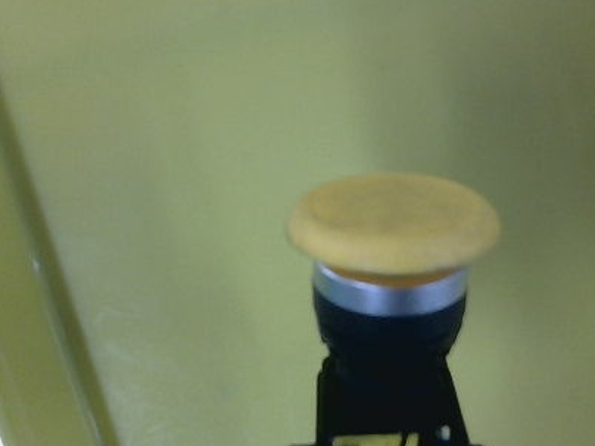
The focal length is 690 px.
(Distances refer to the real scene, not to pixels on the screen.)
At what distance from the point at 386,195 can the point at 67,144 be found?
11.3 centimetres

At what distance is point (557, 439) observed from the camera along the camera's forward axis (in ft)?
0.708

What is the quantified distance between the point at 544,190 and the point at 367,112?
0.060 m

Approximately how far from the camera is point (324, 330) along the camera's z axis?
0.443ft

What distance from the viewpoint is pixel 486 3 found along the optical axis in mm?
205

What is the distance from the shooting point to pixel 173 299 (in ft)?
0.704

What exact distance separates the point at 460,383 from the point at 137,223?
113mm

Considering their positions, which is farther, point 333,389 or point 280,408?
point 280,408

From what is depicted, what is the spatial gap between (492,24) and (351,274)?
0.116 meters

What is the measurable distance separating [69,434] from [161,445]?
28mm

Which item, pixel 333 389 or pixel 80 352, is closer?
pixel 333 389

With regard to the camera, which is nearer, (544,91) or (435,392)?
(435,392)

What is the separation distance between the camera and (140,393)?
0.713 feet

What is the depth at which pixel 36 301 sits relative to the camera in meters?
0.208

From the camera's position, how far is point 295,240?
13.6cm

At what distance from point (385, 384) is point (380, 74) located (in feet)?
0.354

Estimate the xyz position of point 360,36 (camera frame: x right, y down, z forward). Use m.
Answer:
(0.019, -0.056, 0.207)

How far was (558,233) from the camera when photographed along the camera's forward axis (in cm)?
21.1

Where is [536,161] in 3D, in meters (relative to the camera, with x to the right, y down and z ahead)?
(0.074, -0.019, 0.209)

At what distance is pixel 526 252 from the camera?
0.211 meters

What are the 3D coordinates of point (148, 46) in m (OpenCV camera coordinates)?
(-0.044, -0.053, 0.209)
